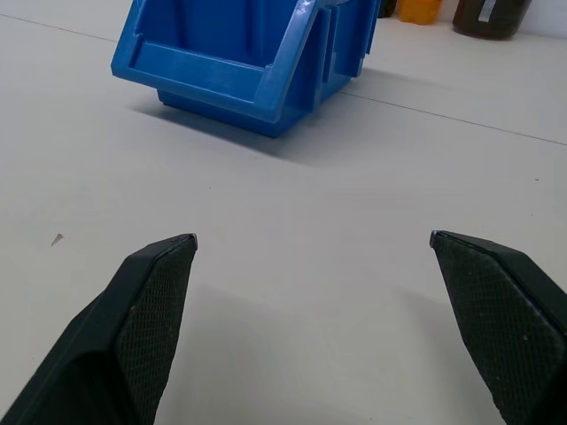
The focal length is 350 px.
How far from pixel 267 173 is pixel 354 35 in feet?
0.529

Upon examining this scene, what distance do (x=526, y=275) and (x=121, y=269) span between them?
83 mm

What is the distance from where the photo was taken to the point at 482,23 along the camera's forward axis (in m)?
0.492

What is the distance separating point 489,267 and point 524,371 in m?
0.021

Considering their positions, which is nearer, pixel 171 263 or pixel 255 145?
pixel 171 263

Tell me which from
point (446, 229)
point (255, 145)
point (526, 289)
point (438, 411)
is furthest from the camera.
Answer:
point (255, 145)

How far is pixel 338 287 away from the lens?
0.139 m

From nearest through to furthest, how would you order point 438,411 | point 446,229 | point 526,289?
point 526,289
point 438,411
point 446,229

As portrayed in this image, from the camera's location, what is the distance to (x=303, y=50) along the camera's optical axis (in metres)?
0.211

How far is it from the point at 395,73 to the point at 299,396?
327mm

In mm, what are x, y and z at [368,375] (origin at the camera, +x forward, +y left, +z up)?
(112, -29, -53)

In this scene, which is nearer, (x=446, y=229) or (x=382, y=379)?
(x=382, y=379)

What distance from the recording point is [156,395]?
7.0 cm

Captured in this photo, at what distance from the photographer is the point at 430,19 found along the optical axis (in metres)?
0.540

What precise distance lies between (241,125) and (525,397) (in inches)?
8.23

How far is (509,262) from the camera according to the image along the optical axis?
7.3 cm

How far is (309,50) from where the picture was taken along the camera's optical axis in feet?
0.698

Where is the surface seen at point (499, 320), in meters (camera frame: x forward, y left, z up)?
(0.072, -0.046, -0.022)

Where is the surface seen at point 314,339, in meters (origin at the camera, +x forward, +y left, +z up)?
(0.121, -0.012, -0.044)

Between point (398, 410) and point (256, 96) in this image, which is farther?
point (256, 96)

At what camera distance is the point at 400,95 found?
0.999 feet

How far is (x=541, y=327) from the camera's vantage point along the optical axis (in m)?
0.061

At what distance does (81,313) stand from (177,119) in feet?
0.659
